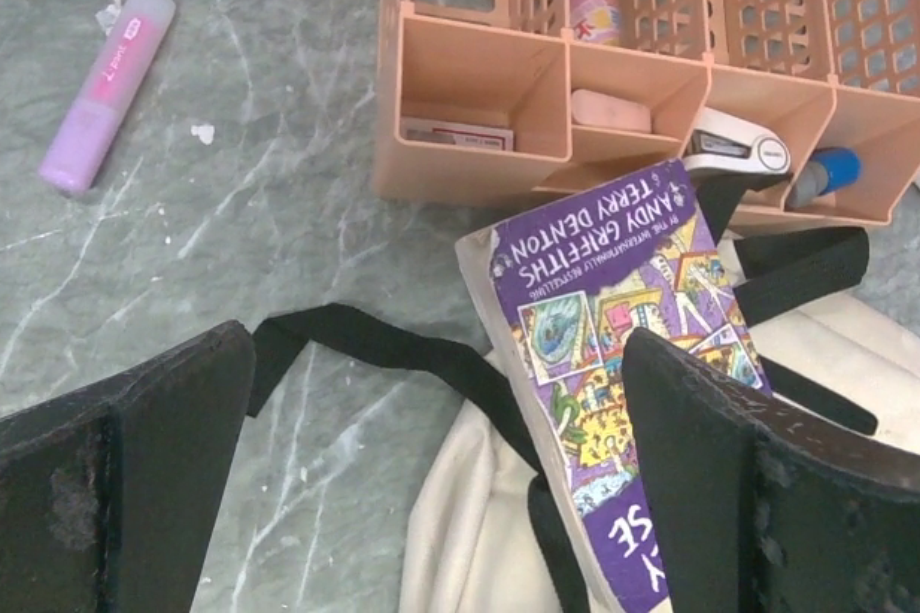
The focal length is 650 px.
(1) Nudging the book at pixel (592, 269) sideways with fingers on its right side in the camera's view: toward the gripper or away from the gripper?
Solution: Toward the gripper
(2) Relative to the gripper, which way, left or right in the camera view, is the book's sideways misalignment?
Solution: Right
